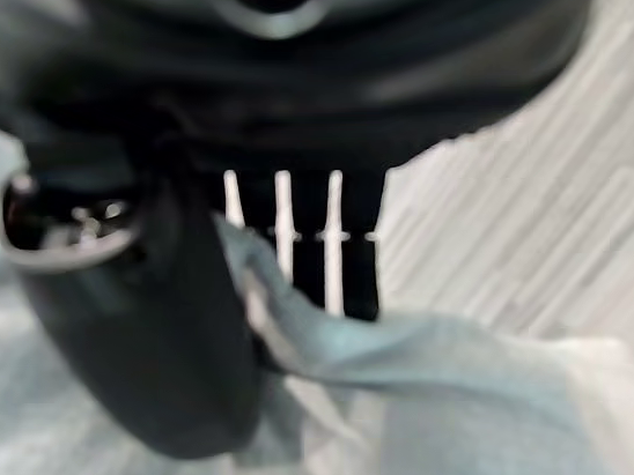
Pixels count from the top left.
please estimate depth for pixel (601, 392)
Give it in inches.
4.7 inches

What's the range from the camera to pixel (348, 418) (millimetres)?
94 millimetres

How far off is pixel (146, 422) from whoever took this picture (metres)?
0.066 metres

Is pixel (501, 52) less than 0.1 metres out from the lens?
Yes

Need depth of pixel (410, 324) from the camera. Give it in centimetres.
10.6 centimetres

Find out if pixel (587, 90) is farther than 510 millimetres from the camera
Yes

